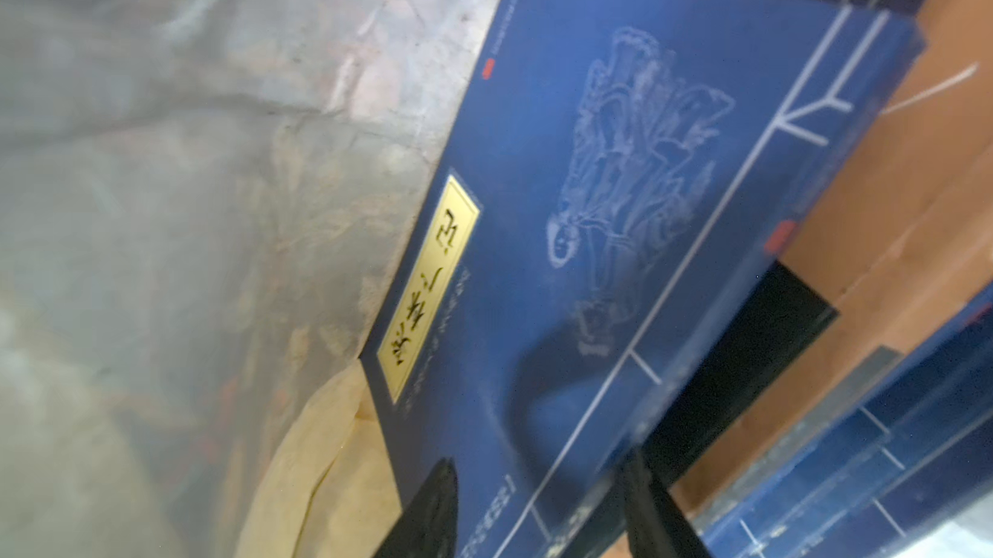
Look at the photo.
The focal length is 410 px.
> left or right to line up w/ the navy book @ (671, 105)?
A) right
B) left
A
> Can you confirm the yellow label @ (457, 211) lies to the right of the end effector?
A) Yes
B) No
B
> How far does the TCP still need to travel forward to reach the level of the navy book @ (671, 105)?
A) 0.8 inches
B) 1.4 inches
B
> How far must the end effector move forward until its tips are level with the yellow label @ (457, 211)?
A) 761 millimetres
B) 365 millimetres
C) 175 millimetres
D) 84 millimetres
D
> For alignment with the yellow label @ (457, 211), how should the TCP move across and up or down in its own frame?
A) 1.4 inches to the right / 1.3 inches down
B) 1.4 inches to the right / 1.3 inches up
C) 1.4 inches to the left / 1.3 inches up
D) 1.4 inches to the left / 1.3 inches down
C
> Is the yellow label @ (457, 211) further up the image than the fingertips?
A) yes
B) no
A
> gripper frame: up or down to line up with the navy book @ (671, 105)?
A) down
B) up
B
